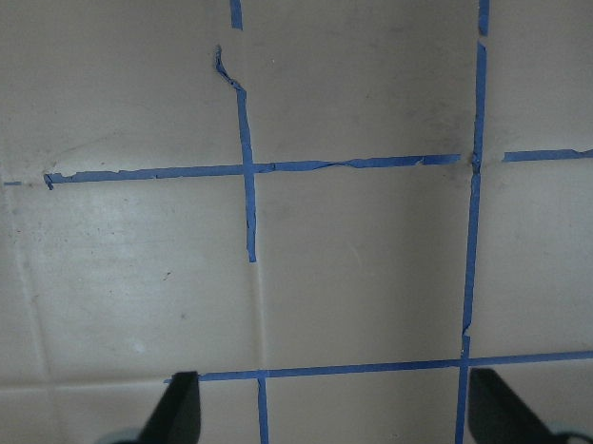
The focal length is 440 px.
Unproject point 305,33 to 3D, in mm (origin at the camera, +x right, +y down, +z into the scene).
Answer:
(8, -181, 420)

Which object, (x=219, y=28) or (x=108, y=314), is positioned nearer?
(x=219, y=28)

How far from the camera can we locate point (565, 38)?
1.398 ft

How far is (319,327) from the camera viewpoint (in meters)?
0.498

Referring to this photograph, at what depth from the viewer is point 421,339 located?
505 millimetres

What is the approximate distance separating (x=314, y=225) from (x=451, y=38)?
0.230 m

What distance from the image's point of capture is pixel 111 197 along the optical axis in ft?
1.496

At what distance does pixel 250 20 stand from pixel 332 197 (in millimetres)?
190

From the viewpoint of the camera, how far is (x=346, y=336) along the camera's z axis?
0.502 metres

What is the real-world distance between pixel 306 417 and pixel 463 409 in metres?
0.189

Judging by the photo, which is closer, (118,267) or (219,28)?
(219,28)

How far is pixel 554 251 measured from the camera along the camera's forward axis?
0.482 metres

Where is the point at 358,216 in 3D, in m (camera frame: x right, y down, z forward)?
(0.066, -0.006, 0.467)

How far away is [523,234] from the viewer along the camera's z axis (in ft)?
1.562

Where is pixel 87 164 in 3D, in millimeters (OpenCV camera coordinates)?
(-212, -58, 447)

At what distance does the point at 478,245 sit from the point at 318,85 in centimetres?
24.4

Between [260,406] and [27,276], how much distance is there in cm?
29.8

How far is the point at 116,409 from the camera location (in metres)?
0.520

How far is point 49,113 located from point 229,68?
0.183 metres

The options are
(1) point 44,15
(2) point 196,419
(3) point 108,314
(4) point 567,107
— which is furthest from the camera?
(3) point 108,314

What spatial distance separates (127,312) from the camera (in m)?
0.489

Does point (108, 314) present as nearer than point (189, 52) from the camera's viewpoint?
No

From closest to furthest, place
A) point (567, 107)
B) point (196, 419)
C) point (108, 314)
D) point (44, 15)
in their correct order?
1. point (196, 419)
2. point (44, 15)
3. point (567, 107)
4. point (108, 314)
